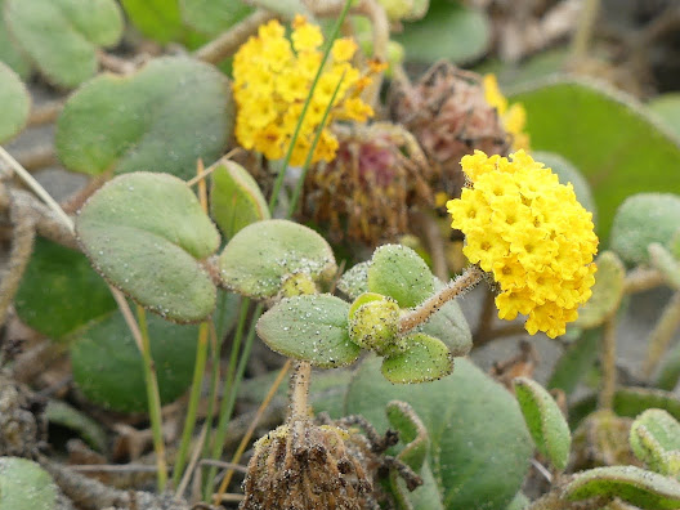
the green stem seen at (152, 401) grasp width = 0.2 centimeters
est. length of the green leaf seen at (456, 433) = 4.4 centimeters
